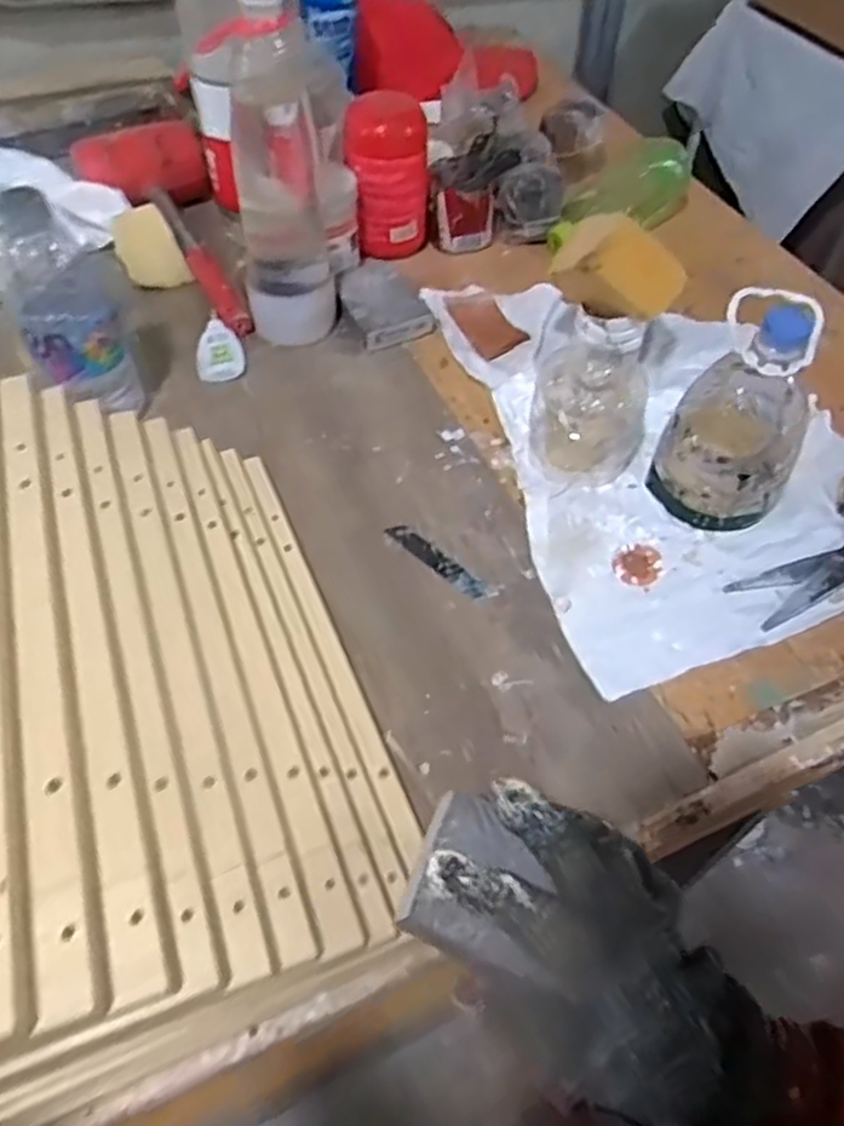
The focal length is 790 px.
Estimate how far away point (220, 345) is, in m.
0.731
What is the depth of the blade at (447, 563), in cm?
60.8
